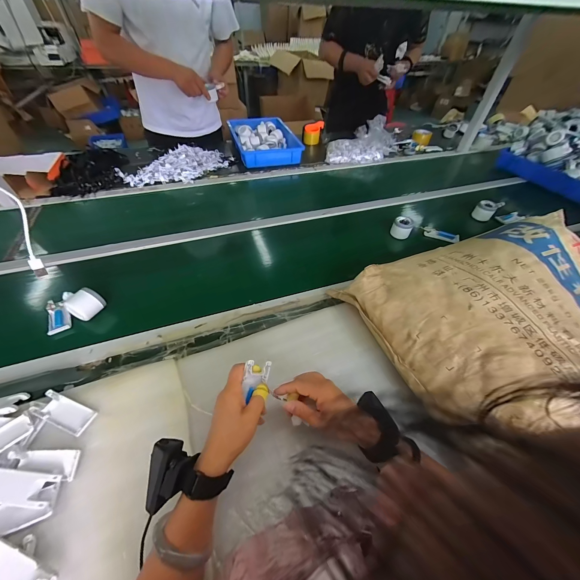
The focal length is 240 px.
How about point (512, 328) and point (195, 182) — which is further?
point (195, 182)

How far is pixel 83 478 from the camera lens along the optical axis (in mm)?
359

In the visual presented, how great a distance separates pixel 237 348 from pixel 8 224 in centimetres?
102.1

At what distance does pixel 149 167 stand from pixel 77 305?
0.684 m

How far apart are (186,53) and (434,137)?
1429 millimetres

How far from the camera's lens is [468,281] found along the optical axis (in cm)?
46.6

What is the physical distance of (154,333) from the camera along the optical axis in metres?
0.531

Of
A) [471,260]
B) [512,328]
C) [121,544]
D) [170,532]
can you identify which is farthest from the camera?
[471,260]

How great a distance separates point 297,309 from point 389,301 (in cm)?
20.5

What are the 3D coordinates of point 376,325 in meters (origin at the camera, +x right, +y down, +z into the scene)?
(0.177, 0.073, 0.501)

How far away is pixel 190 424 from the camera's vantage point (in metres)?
0.420

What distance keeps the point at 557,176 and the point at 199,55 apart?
5.113 feet

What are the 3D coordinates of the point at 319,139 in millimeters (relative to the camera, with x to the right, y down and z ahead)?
(158, -796, 1299)

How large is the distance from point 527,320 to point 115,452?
71.1 cm

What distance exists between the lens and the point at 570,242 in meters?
0.605

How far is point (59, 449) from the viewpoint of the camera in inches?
14.77

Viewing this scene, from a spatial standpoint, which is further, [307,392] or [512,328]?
[512,328]

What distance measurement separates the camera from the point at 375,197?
1.849 meters

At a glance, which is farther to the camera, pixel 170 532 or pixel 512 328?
pixel 512 328

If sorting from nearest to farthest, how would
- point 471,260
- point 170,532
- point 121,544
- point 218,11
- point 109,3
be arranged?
point 170,532
point 121,544
point 471,260
point 109,3
point 218,11

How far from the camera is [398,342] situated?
1.509ft

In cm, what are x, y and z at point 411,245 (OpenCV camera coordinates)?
(41.0, -14.9, 82.9)

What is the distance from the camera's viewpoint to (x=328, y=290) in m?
0.601
